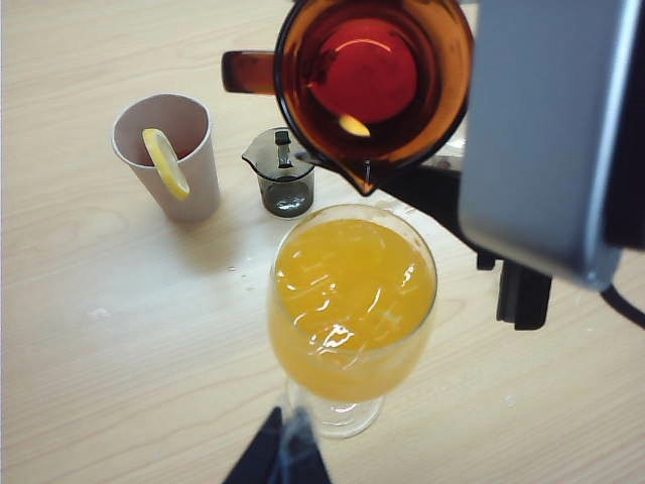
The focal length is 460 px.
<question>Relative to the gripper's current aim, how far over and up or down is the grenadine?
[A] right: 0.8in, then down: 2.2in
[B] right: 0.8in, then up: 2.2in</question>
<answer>B</answer>
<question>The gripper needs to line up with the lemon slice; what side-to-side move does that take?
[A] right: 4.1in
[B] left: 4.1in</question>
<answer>B</answer>
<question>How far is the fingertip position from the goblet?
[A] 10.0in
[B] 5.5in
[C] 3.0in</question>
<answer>C</answer>
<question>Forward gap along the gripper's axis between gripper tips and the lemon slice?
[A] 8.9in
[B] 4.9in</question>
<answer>A</answer>
